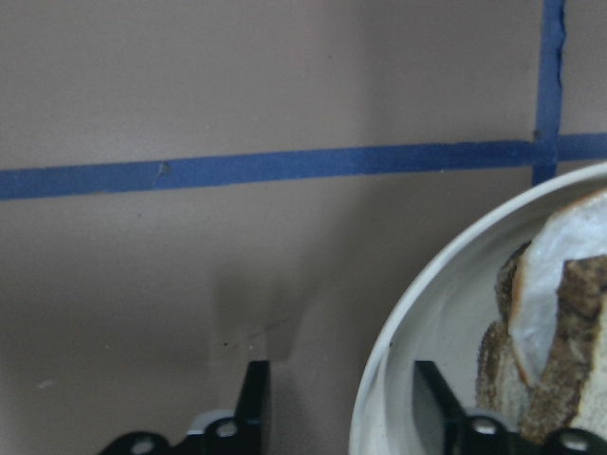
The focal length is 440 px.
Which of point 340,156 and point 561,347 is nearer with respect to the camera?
point 561,347

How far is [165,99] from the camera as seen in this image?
0.469 ft

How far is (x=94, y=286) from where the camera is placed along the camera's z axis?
0.154 metres

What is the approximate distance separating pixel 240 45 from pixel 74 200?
0.247 ft

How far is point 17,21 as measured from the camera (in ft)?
0.436

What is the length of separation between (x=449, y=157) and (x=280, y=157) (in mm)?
61

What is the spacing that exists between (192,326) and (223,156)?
6.3 cm

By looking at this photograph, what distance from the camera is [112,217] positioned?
0.490 feet

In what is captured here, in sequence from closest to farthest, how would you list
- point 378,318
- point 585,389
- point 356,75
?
point 585,389 < point 356,75 < point 378,318

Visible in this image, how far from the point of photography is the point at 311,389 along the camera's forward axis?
17.3cm

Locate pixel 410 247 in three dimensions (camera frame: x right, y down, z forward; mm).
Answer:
(39, 7, 164)

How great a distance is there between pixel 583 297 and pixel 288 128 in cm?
10.2

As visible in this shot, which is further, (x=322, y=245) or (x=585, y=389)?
(x=322, y=245)

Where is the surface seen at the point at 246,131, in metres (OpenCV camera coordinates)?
(-0.020, -0.033, 0.148)

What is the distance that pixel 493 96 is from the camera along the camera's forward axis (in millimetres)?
156

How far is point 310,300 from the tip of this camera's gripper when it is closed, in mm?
33

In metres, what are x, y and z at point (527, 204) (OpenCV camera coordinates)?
(0.075, -0.008, 0.148)

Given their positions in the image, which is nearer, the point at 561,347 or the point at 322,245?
the point at 561,347

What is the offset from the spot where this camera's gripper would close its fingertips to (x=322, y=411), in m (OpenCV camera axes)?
(-0.006, 0.016, 0.016)

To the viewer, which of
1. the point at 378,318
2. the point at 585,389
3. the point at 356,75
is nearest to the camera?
the point at 585,389

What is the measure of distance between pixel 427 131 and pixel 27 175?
0.136 meters

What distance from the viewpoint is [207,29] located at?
0.459 feet

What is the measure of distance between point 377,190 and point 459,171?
1.23 inches

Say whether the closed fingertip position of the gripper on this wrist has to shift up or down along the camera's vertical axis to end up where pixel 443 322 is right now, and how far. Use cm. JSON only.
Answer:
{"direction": "up", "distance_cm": 2.1}

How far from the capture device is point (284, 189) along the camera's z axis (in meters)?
0.154

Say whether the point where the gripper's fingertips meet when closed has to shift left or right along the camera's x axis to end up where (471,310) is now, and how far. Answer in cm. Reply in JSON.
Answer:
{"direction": "right", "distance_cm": 5.2}

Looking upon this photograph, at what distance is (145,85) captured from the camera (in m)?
0.141
